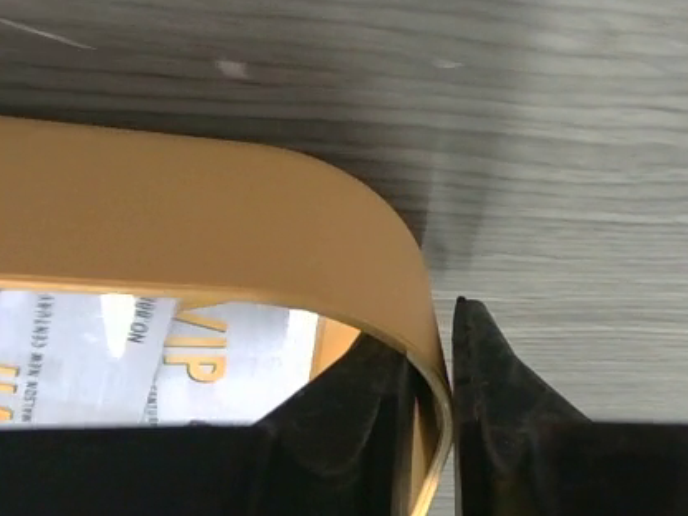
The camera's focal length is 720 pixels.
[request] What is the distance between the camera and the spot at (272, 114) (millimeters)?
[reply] The depth is 131 millimeters.
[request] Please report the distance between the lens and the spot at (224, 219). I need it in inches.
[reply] Approximately 4.4 inches.
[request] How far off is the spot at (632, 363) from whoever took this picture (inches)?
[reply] Maybe 7.2 inches.
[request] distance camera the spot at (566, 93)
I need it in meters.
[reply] Roughly 0.128 meters.
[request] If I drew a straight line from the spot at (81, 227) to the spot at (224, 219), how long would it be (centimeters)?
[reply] It comes to 1.9 centimeters.
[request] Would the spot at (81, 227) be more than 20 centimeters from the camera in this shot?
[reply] no
